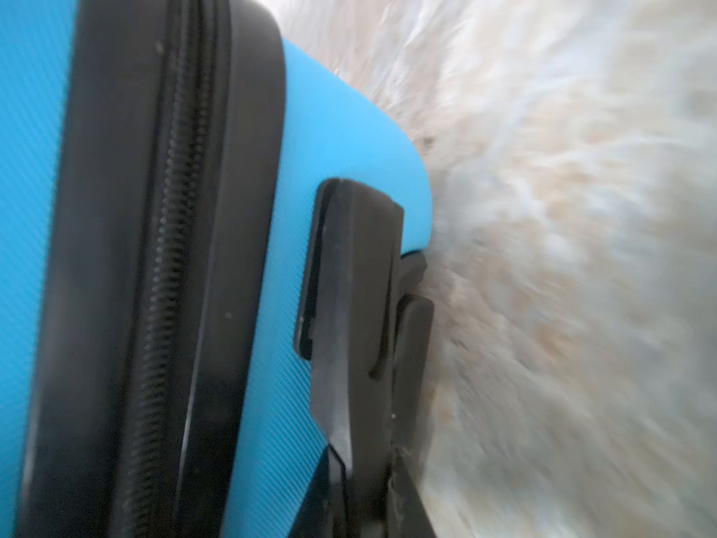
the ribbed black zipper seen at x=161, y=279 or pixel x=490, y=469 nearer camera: The ribbed black zipper seen at x=161, y=279.
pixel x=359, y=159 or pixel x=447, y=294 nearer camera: Pixel x=359, y=159.
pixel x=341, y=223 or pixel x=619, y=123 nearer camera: Pixel x=341, y=223.
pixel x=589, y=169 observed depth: 3.8 inches.
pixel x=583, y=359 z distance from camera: 3.5 inches.
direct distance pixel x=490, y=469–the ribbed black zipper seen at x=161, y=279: 4.6 inches.
